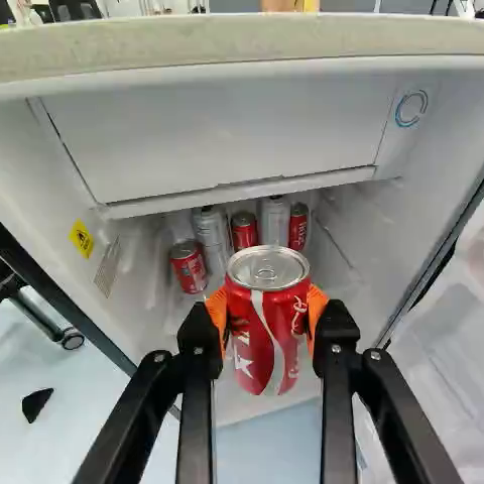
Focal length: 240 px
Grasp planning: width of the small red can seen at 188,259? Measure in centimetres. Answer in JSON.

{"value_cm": 5.2}

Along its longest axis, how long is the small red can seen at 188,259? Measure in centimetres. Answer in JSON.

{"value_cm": 10.2}

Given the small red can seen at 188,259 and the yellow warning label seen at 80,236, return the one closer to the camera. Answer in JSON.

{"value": "yellow warning label"}

